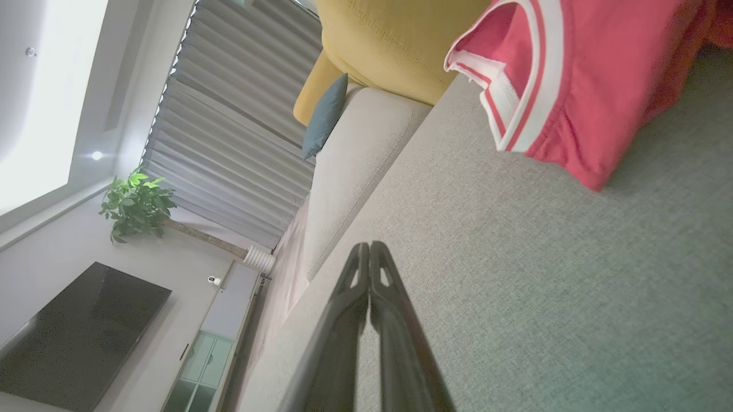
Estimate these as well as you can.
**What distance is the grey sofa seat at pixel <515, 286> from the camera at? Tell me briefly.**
Somewhere near 0.17 metres.

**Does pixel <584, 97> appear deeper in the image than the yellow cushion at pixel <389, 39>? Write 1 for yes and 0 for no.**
0

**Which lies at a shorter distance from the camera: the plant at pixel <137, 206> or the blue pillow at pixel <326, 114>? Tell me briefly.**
That's the blue pillow.

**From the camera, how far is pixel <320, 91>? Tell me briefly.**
About 2.68 metres.

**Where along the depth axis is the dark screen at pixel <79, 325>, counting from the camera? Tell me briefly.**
Close to 2.11 metres.

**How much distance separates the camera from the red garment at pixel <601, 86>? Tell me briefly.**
Roughly 0.13 metres from the viewpoint.

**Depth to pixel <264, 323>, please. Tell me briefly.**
Maybe 2.57 metres.

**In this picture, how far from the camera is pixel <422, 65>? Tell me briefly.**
0.52 metres or so.

